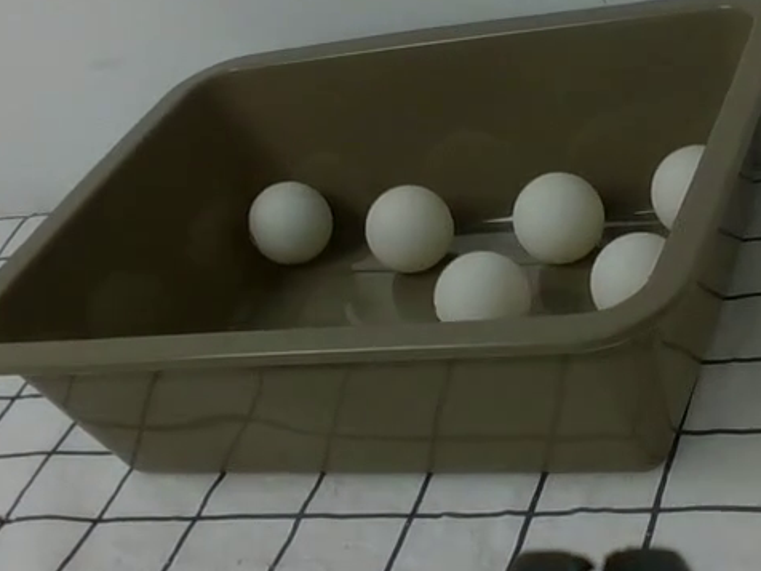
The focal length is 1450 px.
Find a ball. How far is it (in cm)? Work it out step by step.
Position in the image: (558, 211)
Opposite edges: (512, 218), (603, 218)
Size in the image = 603 - 512 = 91 px
Physical size ≈ 3.9 cm
Distance from the camera = focal length × physical size / size in the image = 1450 × 3.9 / 91 = 62.1 cm
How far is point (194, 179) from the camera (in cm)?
67.6
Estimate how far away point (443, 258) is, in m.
0.669
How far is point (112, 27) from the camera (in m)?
0.730
